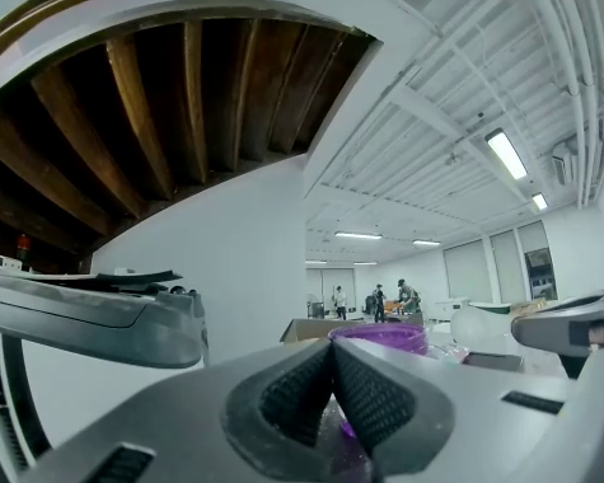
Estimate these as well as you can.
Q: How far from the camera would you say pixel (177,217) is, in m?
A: It's roughly 1.374 meters from the lens.
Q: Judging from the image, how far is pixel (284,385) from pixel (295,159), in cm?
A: The distance is about 206.0 centimeters.
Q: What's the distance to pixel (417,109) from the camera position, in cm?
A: The camera is 118.5 centimeters from pixel (417,109).
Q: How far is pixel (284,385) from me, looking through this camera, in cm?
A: 6.7 centimeters from the camera.
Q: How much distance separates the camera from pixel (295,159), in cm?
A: Roughly 191.4 centimeters from the viewpoint.
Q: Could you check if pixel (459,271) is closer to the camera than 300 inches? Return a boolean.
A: true
